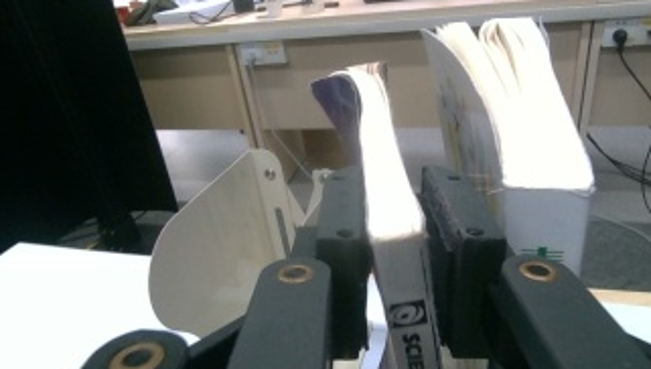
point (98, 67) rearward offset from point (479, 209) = 4.4 feet
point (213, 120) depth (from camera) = 5.9 feet
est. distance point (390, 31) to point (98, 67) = 3.0 feet
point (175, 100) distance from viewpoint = 5.9 feet
